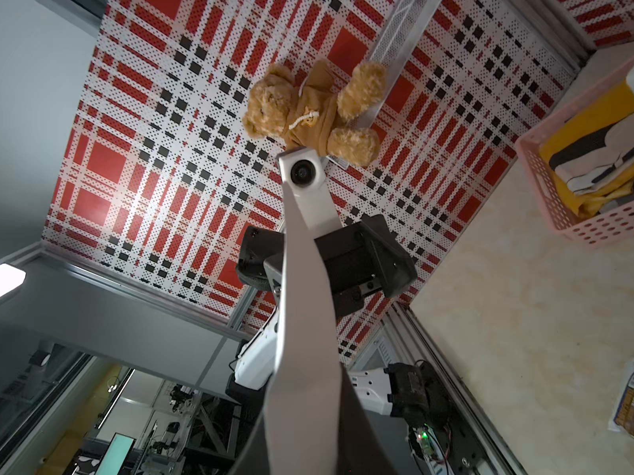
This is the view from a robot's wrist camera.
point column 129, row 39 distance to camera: 537 mm
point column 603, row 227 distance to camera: 417 mm
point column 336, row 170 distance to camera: 685 mm
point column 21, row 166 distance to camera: 662 mm
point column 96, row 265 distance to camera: 708 mm
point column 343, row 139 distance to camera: 498 mm
